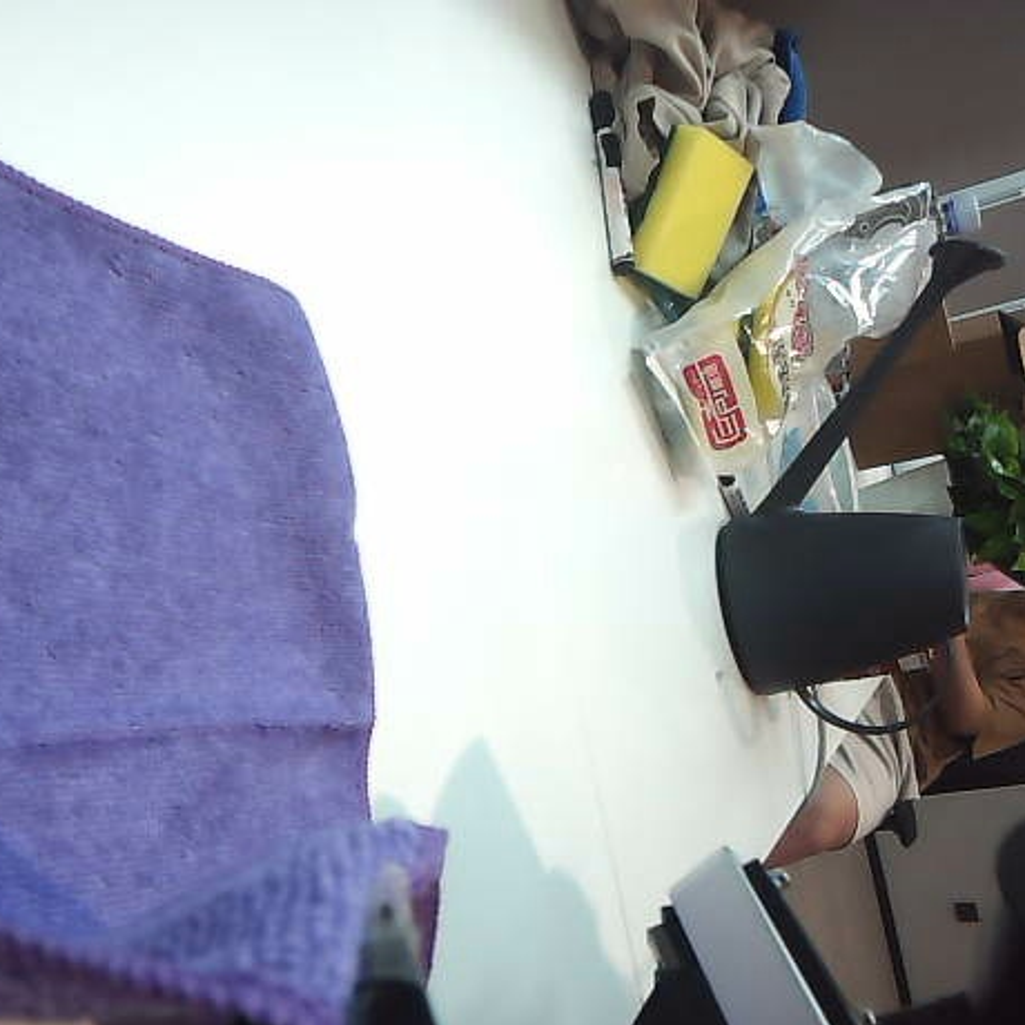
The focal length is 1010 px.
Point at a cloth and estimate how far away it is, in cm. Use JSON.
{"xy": [680, 61], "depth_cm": 71.9}
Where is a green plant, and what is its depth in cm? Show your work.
Location: (1012, 489)
Edges: (1007, 569), (1018, 427)
Apparent size = sqrt((1018 - 1007)**2 + (569 - 427)**2) = 142 px
True size ~ 18.8 cm
Distance from the camera = focal length * true size / apparent size = 1010 * 18.8 / 142 = 133.7 cm
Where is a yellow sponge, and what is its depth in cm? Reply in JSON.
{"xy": [705, 177], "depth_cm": 71.1}
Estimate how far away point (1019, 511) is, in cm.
132.1
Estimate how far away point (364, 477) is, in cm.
39.8
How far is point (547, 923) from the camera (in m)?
0.454
